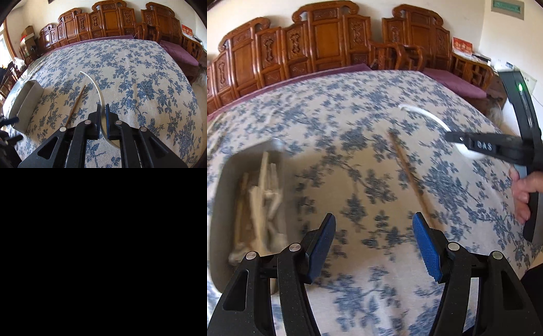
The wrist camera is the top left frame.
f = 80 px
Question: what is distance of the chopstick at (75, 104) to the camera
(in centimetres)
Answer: 18.7 cm

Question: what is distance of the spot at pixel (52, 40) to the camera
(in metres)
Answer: 1.211 m

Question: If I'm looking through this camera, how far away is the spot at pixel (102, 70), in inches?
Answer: 10.2 in

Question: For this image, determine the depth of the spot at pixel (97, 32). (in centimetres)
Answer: 99.7 cm

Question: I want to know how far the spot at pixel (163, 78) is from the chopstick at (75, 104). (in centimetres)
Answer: 26.0 cm

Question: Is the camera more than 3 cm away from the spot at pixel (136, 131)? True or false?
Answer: true

